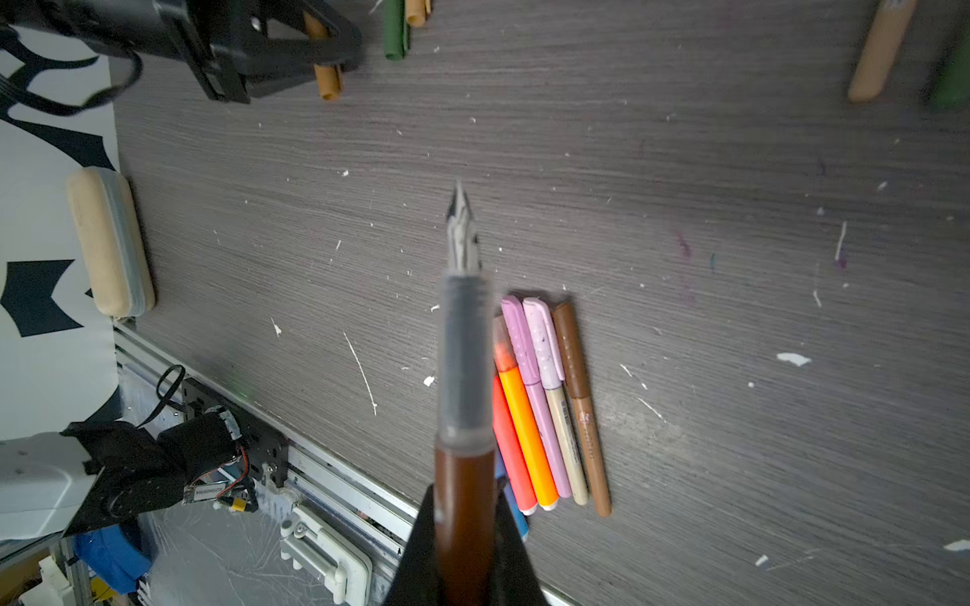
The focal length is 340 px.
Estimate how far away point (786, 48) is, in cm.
15.9
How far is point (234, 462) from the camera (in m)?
0.409
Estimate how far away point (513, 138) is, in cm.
22.1
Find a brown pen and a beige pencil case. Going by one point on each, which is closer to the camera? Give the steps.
Brown pen: pixel (564, 314), depth: about 21.4 cm
Beige pencil case: pixel (99, 192), depth: about 41.9 cm
Depths: 21.4 < 41.9
Answer: brown pen
